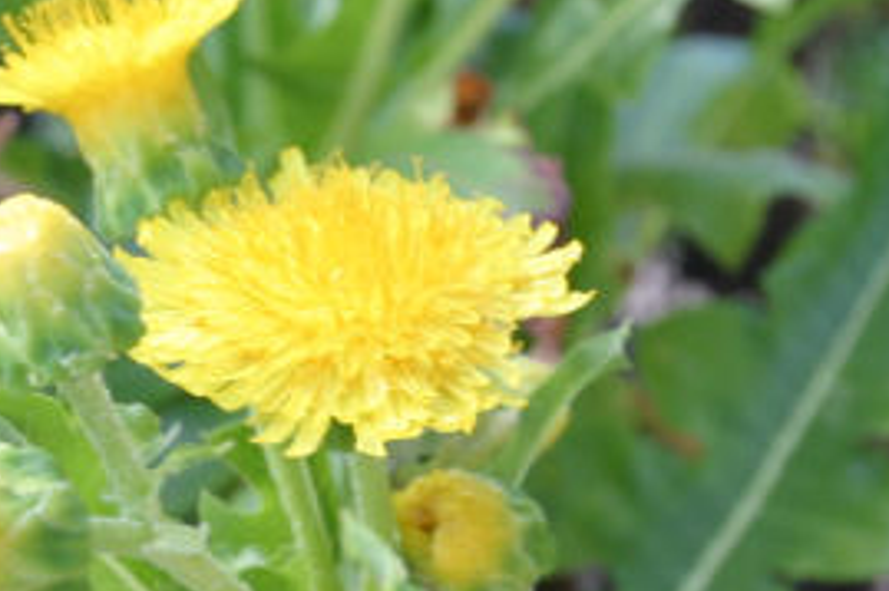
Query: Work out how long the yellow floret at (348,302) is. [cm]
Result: roughly 4.1 centimeters
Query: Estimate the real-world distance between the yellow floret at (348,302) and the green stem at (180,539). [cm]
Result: roughly 2.7 centimeters
